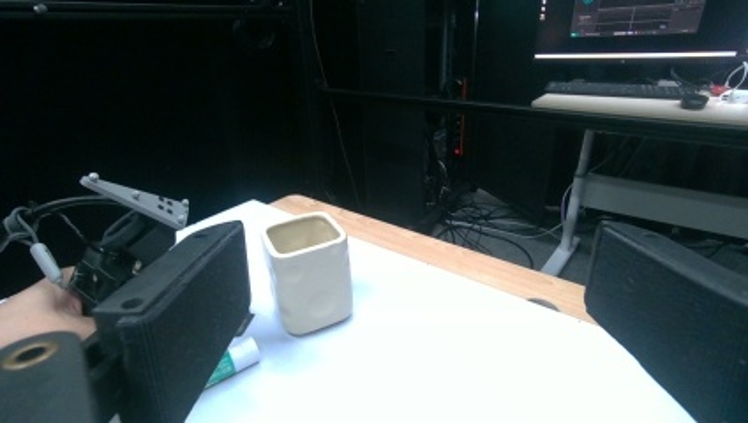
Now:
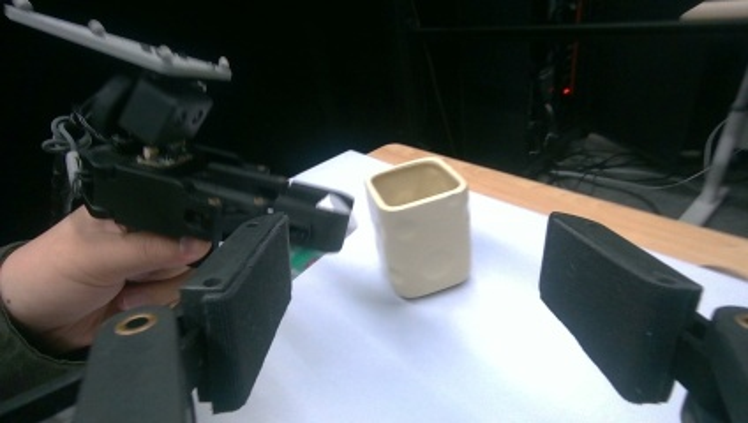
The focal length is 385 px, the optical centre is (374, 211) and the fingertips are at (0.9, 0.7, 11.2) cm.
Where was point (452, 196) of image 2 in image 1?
[334, 245]
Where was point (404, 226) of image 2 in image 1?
[293, 271]
